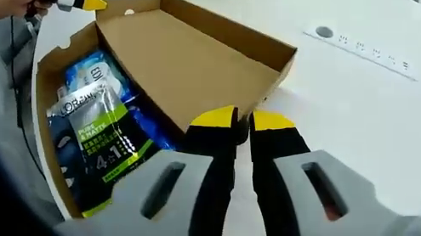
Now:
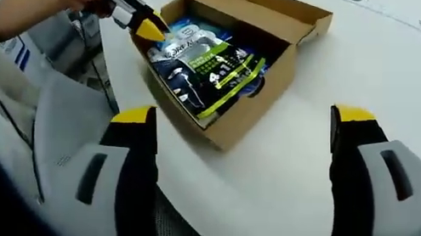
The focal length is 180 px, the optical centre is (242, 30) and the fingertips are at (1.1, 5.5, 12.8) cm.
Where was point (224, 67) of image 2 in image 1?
[114, 151]
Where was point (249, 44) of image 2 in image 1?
[152, 116]
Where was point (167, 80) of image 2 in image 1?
[57, 149]
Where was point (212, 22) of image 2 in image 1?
[119, 67]
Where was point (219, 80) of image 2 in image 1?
[106, 170]
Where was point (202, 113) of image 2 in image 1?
[89, 210]
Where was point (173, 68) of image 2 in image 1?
[62, 133]
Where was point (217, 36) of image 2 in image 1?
[119, 93]
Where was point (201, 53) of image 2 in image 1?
[94, 119]
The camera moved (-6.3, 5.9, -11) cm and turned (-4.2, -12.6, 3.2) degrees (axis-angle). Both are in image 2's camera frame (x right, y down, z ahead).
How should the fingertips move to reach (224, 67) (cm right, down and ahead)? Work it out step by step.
Match in image 1: (114, 151)
Lens distortion: too large to triangulate
Depth by eye ≈ 24.9 cm
Right of the camera = (x - centre x) · depth / focal length = (224 - 242) · 24.9 / 180 = -2.5 cm
Down from the camera = (y - centre y) · depth / focal length = (67 - 30) · 24.9 / 180 = 5.1 cm
Offset = (right, down, depth) - fingertips = (-2.5, 5.1, 24.9) - (1.1, 5.5, 12.8) = (-3.6, -0.4, 12.1) cm
Between the fingers? no
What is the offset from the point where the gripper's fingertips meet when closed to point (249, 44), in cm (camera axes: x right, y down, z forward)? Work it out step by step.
Match in image 1: (152, 116)
Lens distortion: too large to triangulate
Depth by eye ≈ 28.5 cm
Right of the camera = (x - centre x) · depth / focal length = (249 - 242) · 28.5 / 180 = 1.1 cm
Down from the camera = (y - centre y) · depth / focal length = (44 - 30) · 28.5 / 180 = 2.2 cm
Offset = (right, down, depth) - fingertips = (1.1, 2.2, 28.5) - (1.1, 5.5, 12.8) = (0.0, -3.3, 15.7) cm
Between the fingers? no
